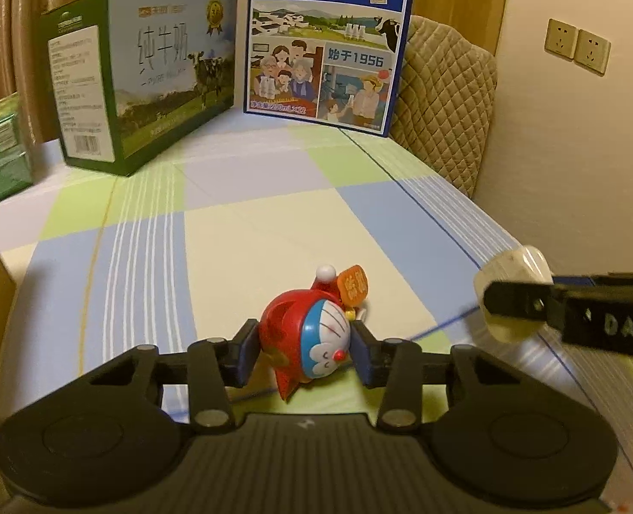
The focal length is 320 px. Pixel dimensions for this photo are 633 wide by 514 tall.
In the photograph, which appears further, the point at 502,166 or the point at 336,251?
the point at 502,166

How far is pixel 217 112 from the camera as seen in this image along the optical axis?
1.436 feet

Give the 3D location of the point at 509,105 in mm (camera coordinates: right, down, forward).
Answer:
(495, -381, 640)

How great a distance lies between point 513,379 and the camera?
7.0cm

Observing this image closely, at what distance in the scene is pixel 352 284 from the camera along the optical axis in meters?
0.161

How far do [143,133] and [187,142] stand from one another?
0.073 meters

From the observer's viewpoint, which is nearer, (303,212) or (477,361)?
(477,361)

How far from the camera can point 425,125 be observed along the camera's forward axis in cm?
58.5

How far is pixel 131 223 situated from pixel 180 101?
0.194 meters

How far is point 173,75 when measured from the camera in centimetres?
30.4

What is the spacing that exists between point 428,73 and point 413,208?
15.11 inches

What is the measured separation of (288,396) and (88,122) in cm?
32.4

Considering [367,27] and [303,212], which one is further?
[367,27]

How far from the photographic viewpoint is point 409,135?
1.899 feet

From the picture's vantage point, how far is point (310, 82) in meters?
0.404

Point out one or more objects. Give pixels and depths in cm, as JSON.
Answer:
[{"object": "green milk carton box", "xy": [138, 82], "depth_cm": 25.4}, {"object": "blue milk box", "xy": [326, 53], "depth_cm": 37.2}]

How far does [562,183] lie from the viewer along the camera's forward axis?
1.875 ft

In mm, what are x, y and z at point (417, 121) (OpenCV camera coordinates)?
(201, -265, 566)
